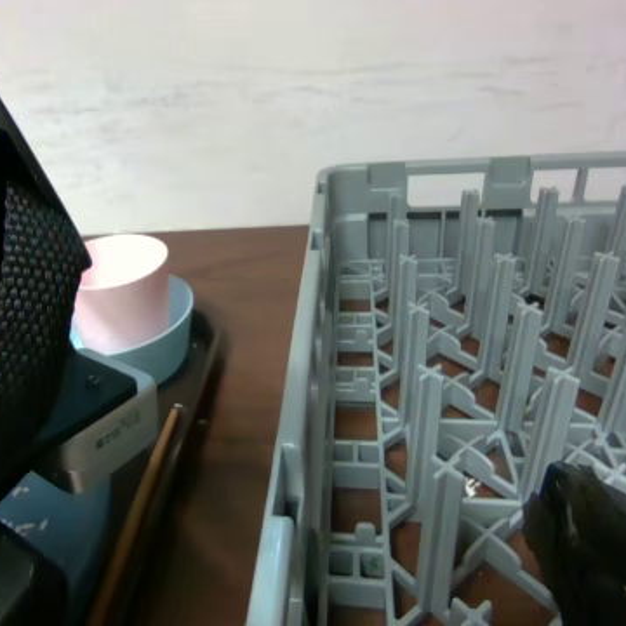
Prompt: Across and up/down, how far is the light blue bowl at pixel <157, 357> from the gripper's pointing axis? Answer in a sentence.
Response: It's 2.4 inches left and 4.3 inches down in the gripper's frame.

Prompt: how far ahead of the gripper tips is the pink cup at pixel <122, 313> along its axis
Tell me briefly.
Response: 9.7 inches ahead.

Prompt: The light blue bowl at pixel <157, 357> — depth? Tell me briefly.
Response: Roughly 14.6 inches from the viewpoint.

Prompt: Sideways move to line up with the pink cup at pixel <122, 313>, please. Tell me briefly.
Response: 3.1 inches left, more or less.

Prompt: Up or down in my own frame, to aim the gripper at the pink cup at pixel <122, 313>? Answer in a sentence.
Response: To aim directly at the pink cup at pixel <122, 313>, the end effector must shift, in its own frame, down.

